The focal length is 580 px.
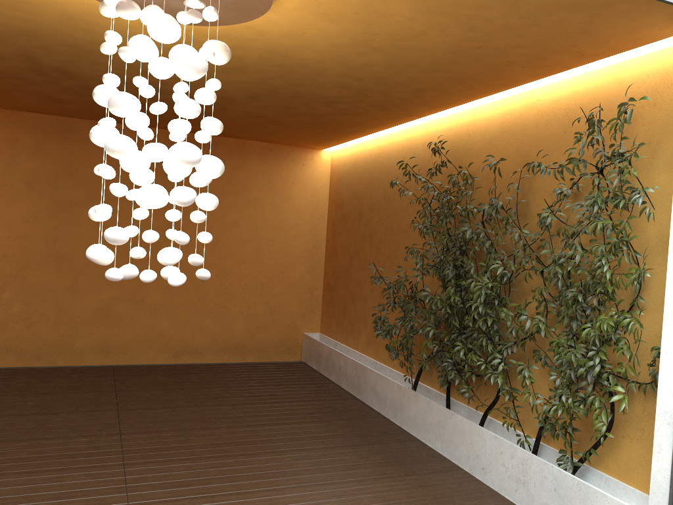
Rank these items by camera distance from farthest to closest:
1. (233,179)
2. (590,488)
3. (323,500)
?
(233,179) > (323,500) > (590,488)

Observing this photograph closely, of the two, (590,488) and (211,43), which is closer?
(211,43)

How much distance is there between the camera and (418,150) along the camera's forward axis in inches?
236

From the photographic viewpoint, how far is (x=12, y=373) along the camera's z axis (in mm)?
6541

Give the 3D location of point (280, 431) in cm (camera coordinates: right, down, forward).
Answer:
(-49, 160, 519)

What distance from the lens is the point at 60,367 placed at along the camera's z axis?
276 inches

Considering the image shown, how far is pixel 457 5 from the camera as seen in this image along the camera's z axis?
3010 mm

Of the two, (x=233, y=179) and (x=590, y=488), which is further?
(x=233, y=179)

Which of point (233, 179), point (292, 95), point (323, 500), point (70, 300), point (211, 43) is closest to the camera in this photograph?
point (211, 43)

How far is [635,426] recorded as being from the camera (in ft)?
11.4

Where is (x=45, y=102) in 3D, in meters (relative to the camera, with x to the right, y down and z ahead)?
(-3.08, -1.59, 6.17)

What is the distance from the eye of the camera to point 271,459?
4.53m

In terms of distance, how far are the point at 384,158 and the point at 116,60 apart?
3.23 meters

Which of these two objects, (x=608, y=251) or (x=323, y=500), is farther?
(x=323, y=500)

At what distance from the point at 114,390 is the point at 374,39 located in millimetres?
4569

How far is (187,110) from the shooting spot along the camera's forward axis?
259 centimetres

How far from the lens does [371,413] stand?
5.91m

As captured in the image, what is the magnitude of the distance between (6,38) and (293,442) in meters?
3.76

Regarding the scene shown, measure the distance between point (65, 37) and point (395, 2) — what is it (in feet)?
7.71

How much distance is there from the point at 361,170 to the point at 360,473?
3.97 meters

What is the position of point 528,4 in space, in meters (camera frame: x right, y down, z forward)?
(0.97, -1.25, 2.94)

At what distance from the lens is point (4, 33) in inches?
155

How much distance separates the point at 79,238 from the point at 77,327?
1.09 meters
